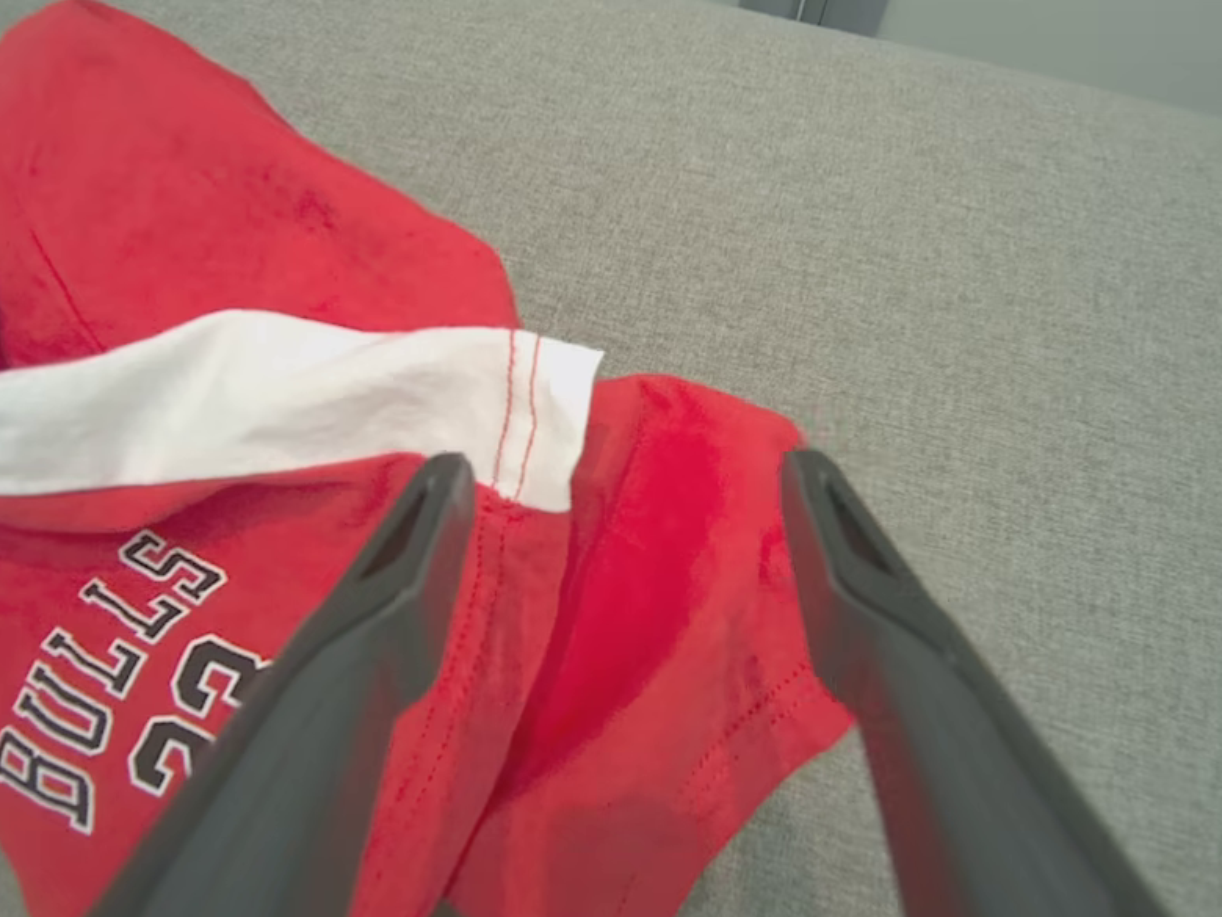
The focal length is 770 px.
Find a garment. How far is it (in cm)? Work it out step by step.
Position in the image: (99, 290)
Endpoints: (17, 872), (429, 214)
Span in pixels = sqrt((429 - 17)^2 + (872 - 214)^2) = 776 px
Real span: about 16.0 cm
Distance = focal length * real span / span in pixels = 770 * 16.0 / 776 = 15.9 cm
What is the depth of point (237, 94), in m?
0.17
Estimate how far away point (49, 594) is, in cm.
16.8
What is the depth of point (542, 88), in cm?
28.0
